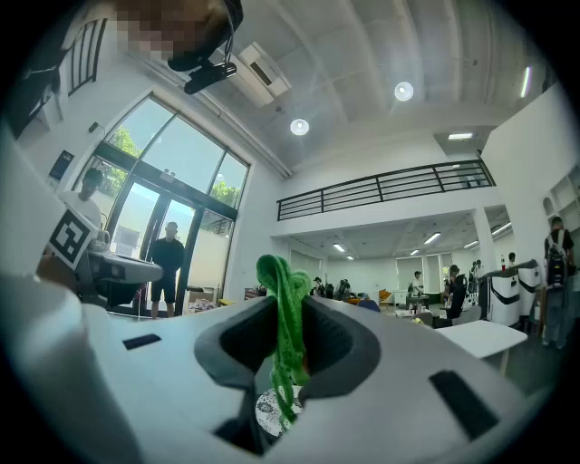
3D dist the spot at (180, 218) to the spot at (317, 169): 406.6 cm
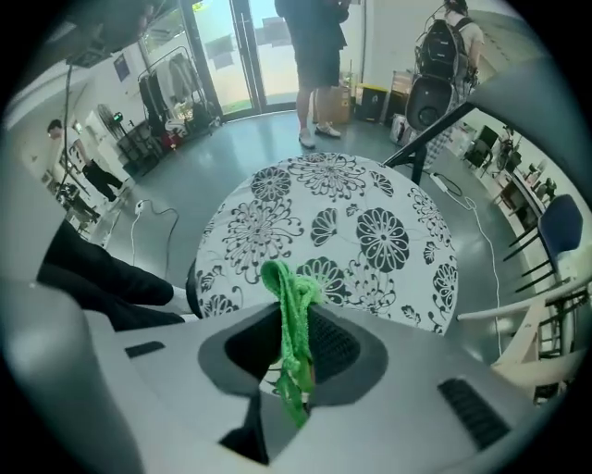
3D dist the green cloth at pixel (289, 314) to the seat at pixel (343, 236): 13.3 cm
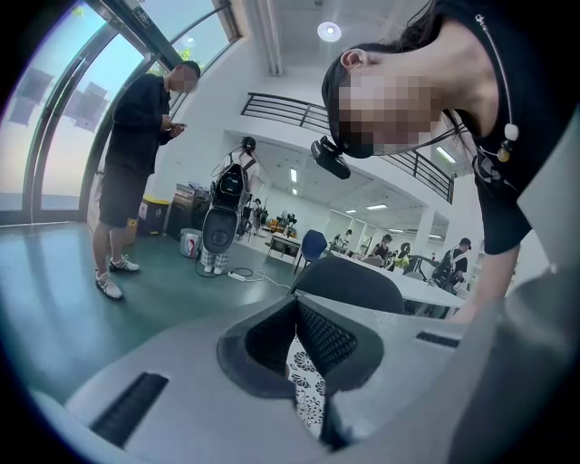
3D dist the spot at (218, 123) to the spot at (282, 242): 289.1 cm
